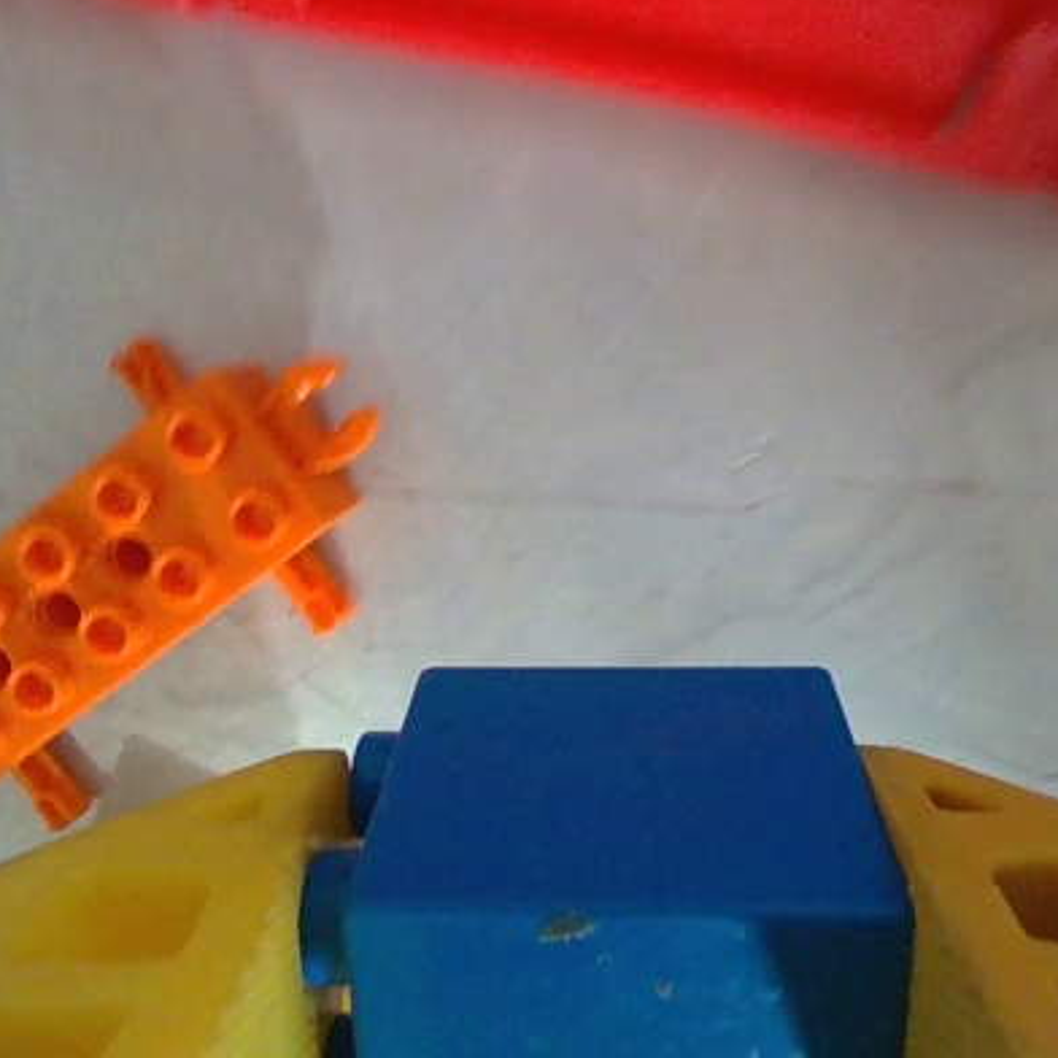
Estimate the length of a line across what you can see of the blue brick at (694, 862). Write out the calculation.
True size ≈ 3.6 cm
Opposite edges: (357, 862), (897, 862)
Size in the image = 897 - 357 = 540 px
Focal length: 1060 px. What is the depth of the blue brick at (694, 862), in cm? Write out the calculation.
Distance from the camera = focal length × true size / size in the image = 1060 × 3.6 / 540 = 7.1 cm
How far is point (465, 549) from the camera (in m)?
0.187
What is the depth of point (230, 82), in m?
0.181
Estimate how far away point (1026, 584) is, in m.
0.180
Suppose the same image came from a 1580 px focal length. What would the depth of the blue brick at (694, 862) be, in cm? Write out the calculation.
Distance from the camera = focal length × true size / size in the image = 1580 × 3.6 / 540 = 10.5 cm
